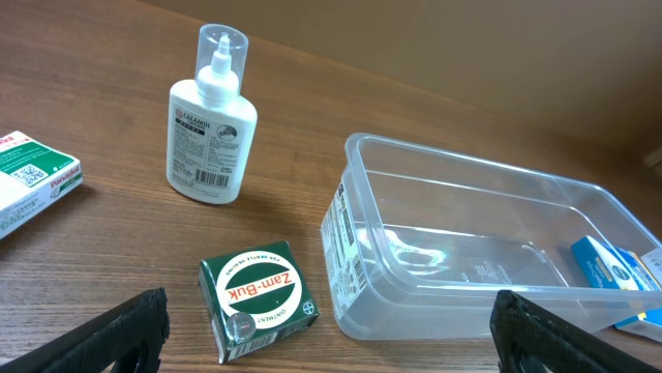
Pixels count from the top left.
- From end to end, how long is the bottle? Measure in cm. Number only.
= 13.5
